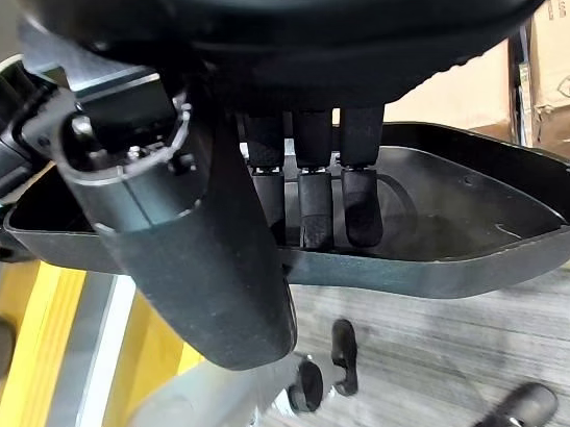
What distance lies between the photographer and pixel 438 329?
68.5 cm

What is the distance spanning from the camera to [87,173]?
1.97 inches

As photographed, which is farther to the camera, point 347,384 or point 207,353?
point 347,384

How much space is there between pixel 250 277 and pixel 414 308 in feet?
2.501

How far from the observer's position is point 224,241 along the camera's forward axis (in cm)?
6.1

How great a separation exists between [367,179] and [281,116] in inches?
1.70

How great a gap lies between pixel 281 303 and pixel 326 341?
0.833m

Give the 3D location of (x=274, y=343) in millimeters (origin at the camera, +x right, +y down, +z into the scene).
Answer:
(-3, 35, 84)

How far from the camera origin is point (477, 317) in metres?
0.650

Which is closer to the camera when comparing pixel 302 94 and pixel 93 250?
pixel 302 94

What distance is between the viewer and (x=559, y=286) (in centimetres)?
59.7

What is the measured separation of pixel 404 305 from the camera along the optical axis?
74.8 cm

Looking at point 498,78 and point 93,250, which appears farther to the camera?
point 498,78

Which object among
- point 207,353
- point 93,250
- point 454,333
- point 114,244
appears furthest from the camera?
point 454,333

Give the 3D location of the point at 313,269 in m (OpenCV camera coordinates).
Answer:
(0.009, 0.018, 0.100)

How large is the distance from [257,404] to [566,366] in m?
0.551

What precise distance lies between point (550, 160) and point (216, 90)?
18.5cm

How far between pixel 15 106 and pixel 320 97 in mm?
206

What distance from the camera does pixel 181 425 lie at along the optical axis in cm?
32.0

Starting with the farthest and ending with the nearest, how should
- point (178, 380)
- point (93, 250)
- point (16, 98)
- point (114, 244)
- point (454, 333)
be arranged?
point (454, 333) > point (178, 380) > point (16, 98) > point (93, 250) > point (114, 244)

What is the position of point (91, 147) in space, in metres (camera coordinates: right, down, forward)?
(-0.034, -0.012, 0.056)

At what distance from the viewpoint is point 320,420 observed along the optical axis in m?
0.782

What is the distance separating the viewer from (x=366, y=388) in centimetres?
73.6
